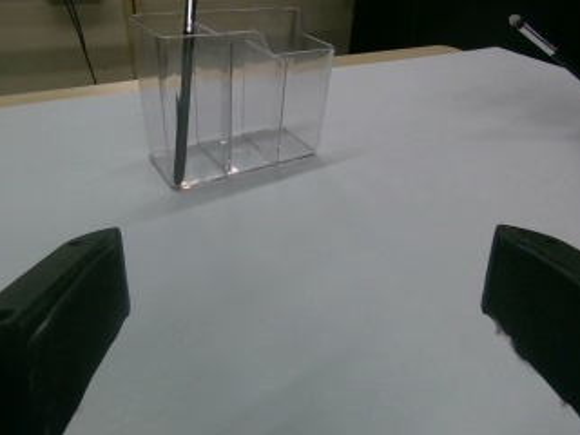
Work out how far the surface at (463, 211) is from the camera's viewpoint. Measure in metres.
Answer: ~0.283 metres
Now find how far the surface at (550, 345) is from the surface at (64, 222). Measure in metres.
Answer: ~0.243 metres
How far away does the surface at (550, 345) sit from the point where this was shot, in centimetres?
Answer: ~7.9 centimetres
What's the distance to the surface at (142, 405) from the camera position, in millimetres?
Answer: ~152 millimetres
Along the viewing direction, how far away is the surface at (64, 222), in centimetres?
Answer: ~23.1 centimetres
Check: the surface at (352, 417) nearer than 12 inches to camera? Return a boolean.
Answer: true
